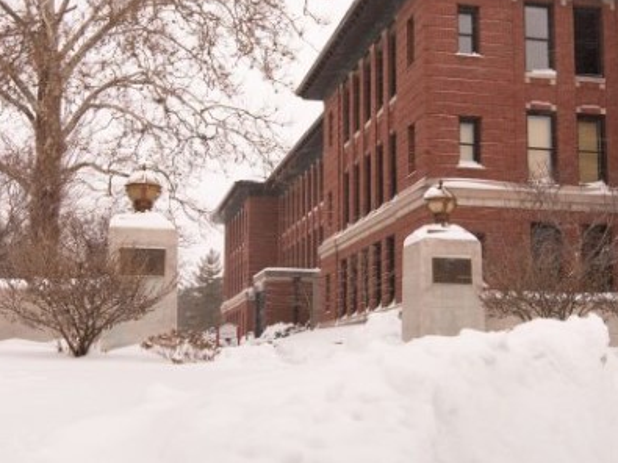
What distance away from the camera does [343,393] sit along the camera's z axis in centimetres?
430

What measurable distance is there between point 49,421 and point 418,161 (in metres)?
21.6

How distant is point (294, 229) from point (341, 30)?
21.5m

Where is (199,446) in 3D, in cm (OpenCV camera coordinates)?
(-49, 96, 405)

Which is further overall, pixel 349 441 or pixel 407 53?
pixel 407 53

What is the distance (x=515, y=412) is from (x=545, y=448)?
24cm

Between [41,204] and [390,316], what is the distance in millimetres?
9304

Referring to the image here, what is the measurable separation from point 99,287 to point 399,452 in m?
7.32

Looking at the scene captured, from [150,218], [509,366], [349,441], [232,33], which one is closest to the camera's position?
[349,441]

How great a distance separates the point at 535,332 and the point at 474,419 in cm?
110

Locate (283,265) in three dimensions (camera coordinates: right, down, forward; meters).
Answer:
(-1.58, 2.14, 57.14)

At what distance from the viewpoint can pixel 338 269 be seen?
120ft

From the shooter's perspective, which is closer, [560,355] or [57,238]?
[560,355]

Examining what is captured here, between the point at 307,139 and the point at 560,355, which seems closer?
the point at 560,355

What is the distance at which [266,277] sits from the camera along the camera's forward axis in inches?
1959

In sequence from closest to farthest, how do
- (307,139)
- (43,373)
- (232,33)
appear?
(43,373) < (232,33) < (307,139)

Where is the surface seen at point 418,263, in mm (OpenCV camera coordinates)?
(1912, 560, 15491)

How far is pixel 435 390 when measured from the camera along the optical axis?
4550mm

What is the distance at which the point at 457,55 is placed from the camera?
26029 millimetres

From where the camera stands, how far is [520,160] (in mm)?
26071

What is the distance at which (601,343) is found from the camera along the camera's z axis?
5844mm

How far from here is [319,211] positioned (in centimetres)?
4549

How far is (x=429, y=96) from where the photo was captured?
84.3ft
